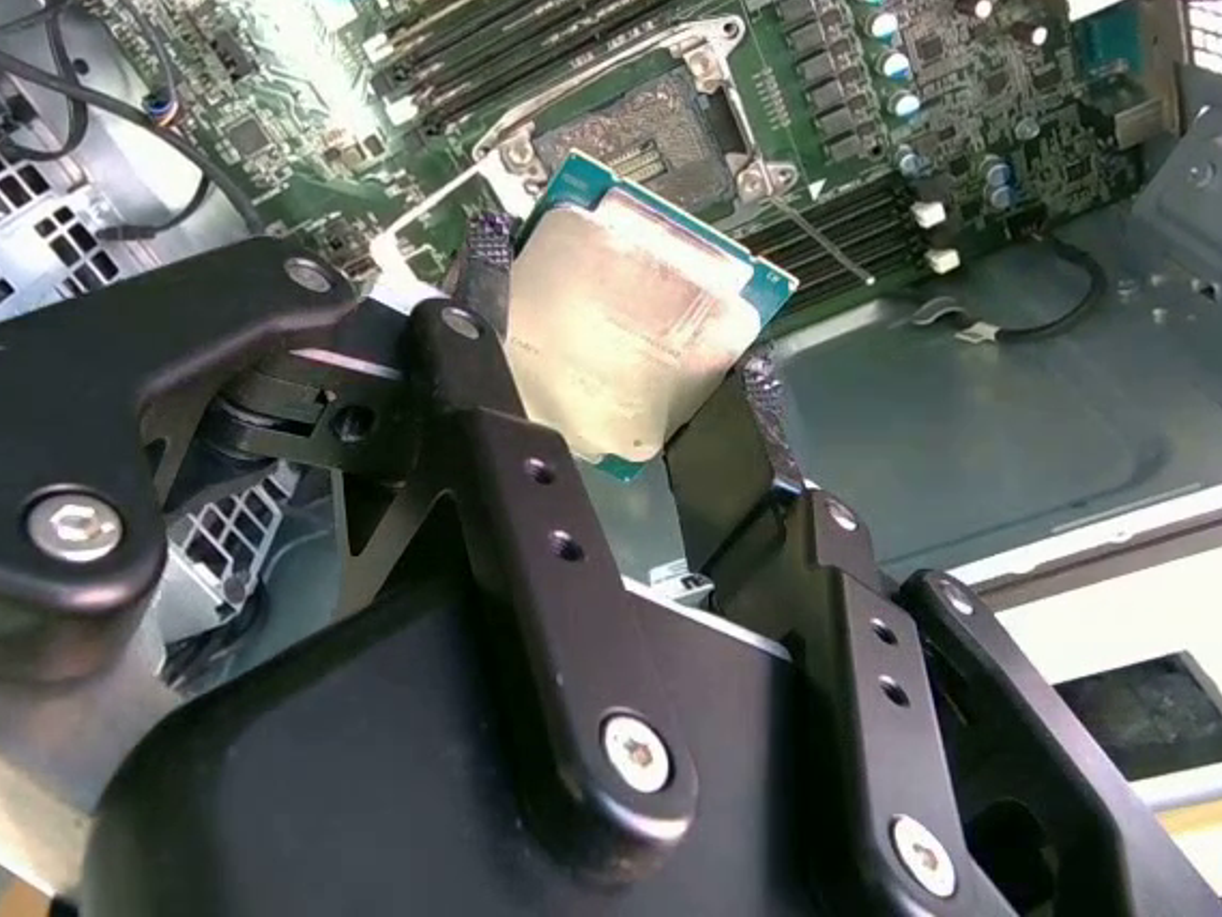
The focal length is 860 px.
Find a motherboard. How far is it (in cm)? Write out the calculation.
Pixel: (836, 63)
Opposite edges: (181, 98), (1089, 98)
Span in pixels = 1089 − 181 = 908 px
Physical span ≈ 31.7 cm
Distance = focal length × physical span ÷ span in pixels = 860 × 31.7 ÷ 908 = 30.0 cm
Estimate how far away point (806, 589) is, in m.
0.10
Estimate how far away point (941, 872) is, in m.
0.07
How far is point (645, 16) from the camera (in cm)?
28.0
